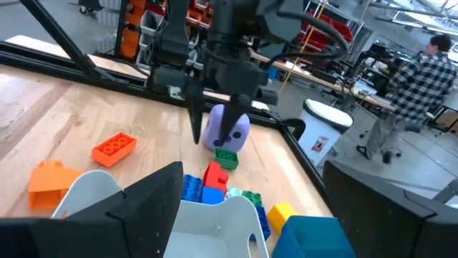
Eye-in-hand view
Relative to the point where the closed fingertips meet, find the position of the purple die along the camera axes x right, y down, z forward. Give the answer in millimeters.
-5, 13, 364

